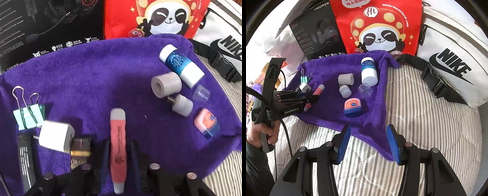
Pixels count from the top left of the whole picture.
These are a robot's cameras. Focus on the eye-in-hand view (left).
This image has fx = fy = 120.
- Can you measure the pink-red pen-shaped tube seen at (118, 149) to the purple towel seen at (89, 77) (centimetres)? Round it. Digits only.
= 11
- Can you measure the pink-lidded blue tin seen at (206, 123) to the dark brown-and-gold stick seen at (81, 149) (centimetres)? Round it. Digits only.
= 15
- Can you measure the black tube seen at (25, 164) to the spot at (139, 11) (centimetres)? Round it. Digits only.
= 26
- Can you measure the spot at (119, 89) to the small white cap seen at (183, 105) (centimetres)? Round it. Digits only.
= 8
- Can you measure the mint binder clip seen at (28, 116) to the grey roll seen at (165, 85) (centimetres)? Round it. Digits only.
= 17
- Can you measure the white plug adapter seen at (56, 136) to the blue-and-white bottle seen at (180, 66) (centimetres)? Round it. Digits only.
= 19
